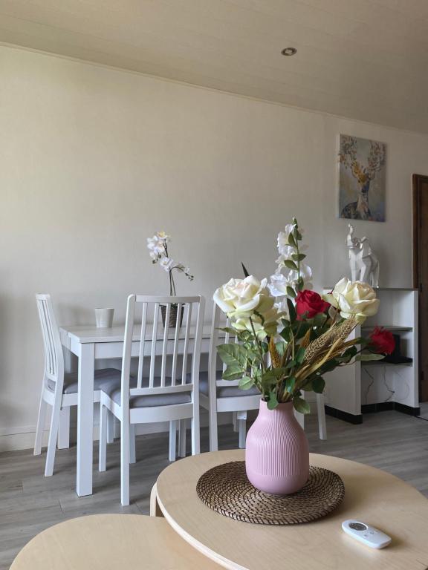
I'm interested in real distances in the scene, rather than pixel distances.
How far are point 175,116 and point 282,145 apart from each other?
94 centimetres

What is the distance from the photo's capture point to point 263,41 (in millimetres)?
2844

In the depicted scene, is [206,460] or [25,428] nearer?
[206,460]

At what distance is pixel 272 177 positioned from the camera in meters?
3.73

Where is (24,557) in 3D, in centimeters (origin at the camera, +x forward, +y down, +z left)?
(97, 58, 40)

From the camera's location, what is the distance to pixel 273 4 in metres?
2.48

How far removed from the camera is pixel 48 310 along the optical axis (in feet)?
8.14

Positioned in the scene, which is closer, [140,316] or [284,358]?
[284,358]

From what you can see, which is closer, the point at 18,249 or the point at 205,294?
the point at 18,249

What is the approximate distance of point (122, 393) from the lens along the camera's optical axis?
7.20ft

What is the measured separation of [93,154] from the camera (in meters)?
3.13

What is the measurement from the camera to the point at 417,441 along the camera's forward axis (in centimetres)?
310

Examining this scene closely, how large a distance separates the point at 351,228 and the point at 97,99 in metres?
2.21

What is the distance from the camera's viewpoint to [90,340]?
2.29 m

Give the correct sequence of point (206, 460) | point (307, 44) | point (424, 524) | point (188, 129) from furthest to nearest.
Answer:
point (188, 129)
point (307, 44)
point (206, 460)
point (424, 524)

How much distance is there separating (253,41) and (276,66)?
14.6 inches

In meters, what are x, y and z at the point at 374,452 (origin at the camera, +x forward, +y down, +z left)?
(2.85, 1.05, -1.00)

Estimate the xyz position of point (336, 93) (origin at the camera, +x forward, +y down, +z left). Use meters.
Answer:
(3.58, -1.50, -0.96)

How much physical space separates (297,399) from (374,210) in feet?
11.4

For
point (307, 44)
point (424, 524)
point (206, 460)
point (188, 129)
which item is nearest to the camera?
point (424, 524)

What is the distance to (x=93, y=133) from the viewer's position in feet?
10.3

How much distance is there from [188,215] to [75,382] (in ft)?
4.82

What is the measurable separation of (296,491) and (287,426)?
165 mm
